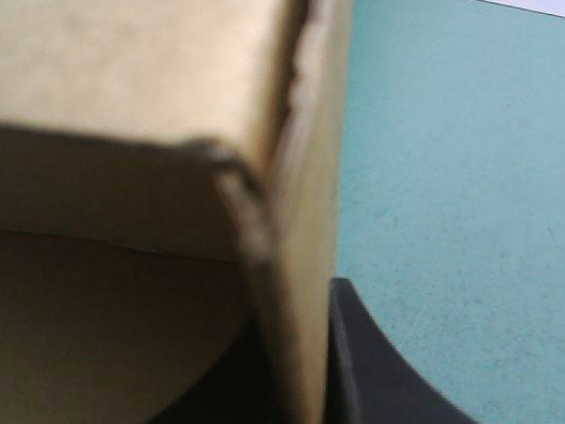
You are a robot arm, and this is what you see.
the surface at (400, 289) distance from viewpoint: 10.9 inches
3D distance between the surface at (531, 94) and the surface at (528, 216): 4.2 inches
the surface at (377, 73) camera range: 14.7 inches
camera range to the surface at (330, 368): 3.7 inches
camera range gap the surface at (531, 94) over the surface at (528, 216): 2.3 inches
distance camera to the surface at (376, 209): 12.0 inches
